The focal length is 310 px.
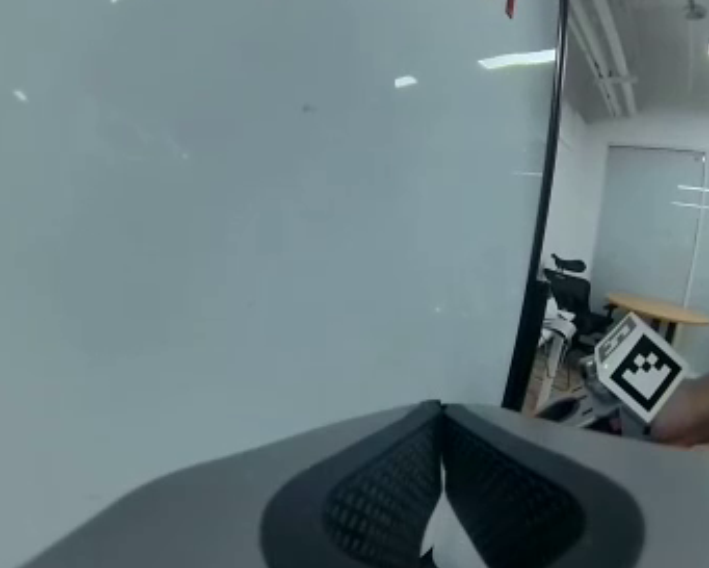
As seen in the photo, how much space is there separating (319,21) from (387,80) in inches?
1.63

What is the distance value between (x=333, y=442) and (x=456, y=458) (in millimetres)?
41

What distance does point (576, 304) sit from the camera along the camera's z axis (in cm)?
234.7

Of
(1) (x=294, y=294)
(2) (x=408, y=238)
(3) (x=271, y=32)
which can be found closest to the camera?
(3) (x=271, y=32)

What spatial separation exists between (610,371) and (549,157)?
0.219 metres

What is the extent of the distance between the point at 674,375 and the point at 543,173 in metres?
0.232

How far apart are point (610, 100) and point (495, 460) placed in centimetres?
366.0

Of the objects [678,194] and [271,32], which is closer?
[271,32]

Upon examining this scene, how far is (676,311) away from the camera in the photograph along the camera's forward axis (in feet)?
6.457

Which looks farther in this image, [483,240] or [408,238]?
[483,240]

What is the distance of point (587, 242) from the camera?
2732mm

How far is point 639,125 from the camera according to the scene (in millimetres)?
2173

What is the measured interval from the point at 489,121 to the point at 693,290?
12.051 feet

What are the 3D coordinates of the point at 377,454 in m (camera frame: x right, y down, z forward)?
(0.005, 0.045, 0.079)

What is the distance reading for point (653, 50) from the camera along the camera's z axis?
1662 millimetres

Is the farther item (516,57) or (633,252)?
(633,252)

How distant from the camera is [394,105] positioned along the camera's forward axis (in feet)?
0.439

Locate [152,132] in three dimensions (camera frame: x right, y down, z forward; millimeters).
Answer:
(-62, -43, 84)

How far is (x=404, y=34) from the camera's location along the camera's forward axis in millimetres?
124

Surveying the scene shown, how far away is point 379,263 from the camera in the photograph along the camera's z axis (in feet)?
0.507

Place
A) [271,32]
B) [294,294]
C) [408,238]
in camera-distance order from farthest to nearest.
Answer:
[408,238] > [294,294] > [271,32]

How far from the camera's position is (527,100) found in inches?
8.33

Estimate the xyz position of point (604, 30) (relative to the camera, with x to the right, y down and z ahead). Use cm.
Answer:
(160.7, -173.6, 127.7)
